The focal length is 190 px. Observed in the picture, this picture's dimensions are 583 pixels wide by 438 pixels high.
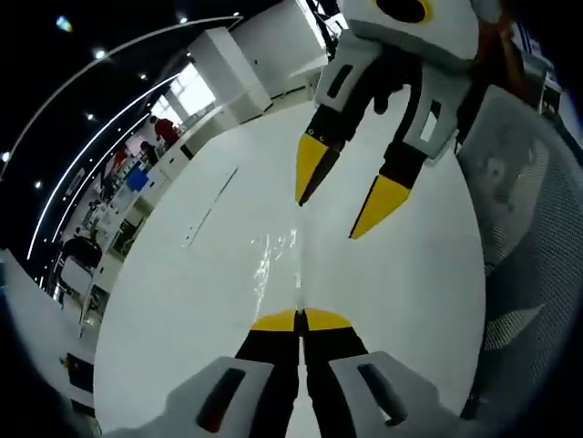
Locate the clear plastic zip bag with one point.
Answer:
(273, 260)

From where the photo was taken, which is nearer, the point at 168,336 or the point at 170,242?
the point at 168,336

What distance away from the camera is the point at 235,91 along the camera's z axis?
3.377m

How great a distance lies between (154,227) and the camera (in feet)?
2.168

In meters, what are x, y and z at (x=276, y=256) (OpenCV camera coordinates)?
(-0.033, 0.056, 0.308)

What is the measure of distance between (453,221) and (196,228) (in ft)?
1.831

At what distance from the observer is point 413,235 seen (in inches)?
8.93

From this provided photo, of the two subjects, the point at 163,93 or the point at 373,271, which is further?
the point at 163,93

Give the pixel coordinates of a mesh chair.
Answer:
[528, 237]

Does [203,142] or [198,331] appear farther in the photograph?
[203,142]

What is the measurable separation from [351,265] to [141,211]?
289.1 centimetres

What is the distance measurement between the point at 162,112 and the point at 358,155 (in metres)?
6.243

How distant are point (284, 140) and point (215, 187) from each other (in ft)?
0.868

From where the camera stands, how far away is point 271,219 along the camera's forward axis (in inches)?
14.46

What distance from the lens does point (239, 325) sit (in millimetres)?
255

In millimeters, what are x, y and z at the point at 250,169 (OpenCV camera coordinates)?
(-137, -155, 542)

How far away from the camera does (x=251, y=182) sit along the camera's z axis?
1.613ft

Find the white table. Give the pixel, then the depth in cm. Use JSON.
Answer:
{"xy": [182, 301], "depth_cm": 33.5}

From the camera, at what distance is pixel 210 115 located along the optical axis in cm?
256.9

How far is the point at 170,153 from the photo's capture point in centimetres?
192.6
